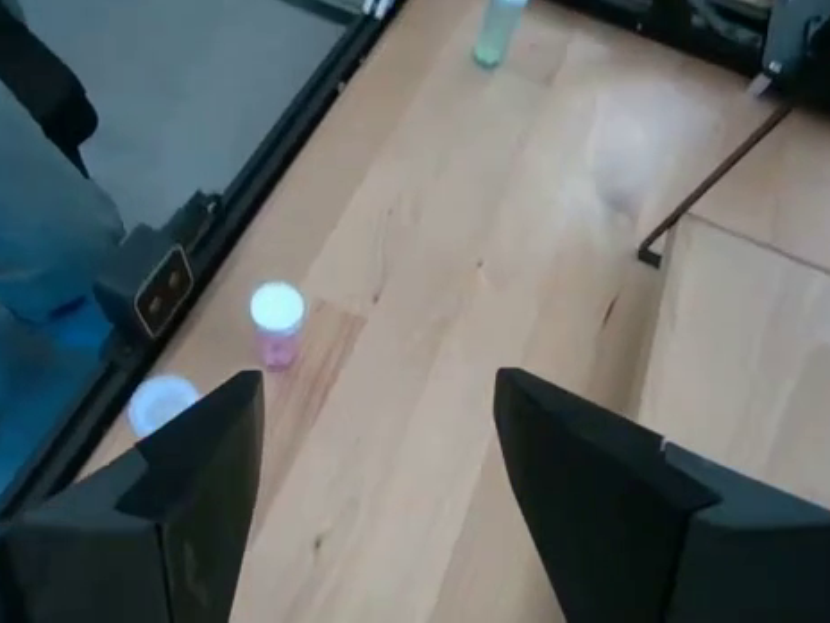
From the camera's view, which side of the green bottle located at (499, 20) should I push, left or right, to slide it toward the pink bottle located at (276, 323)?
right
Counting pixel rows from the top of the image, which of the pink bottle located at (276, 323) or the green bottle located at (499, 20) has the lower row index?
the green bottle
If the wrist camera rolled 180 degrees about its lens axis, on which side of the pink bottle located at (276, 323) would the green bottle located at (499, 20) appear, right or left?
left
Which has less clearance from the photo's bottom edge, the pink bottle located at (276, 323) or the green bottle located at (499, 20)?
the pink bottle
